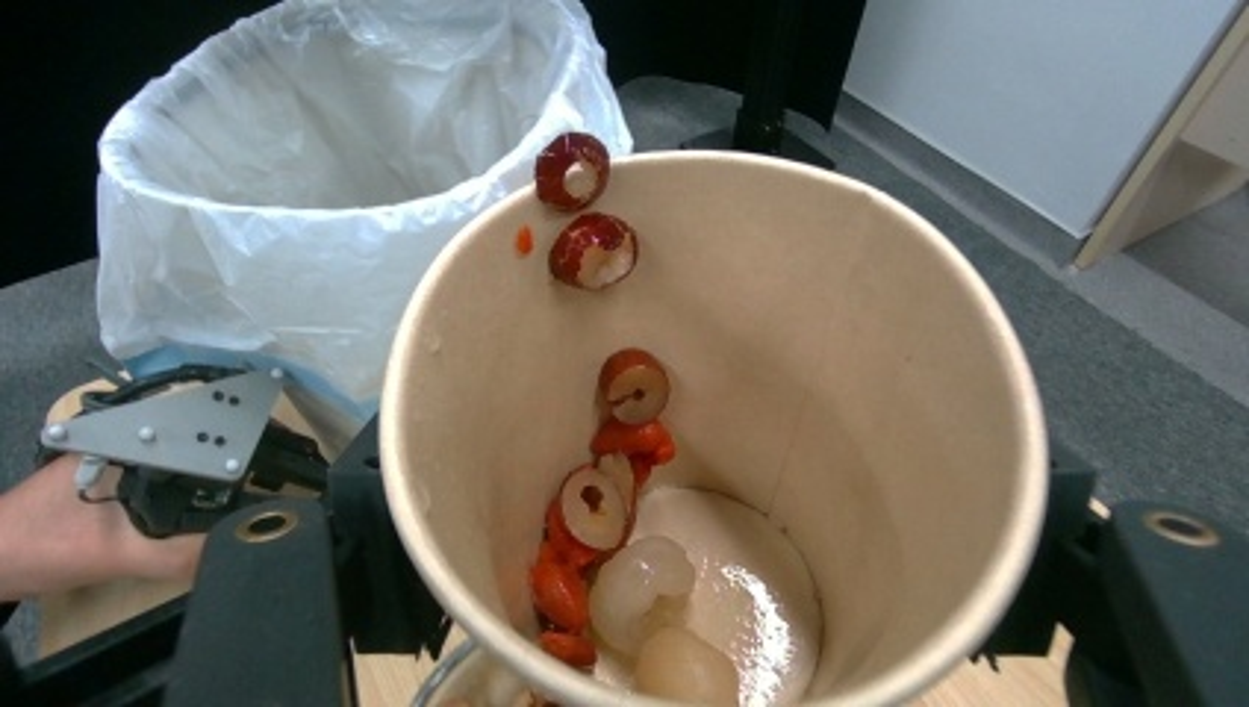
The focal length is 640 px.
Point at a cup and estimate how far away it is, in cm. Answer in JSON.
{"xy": [852, 413], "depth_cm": 11.0}
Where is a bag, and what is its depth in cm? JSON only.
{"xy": [304, 157], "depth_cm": 37.4}
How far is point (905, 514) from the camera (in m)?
0.092
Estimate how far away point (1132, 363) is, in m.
1.225
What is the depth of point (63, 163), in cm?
119.1
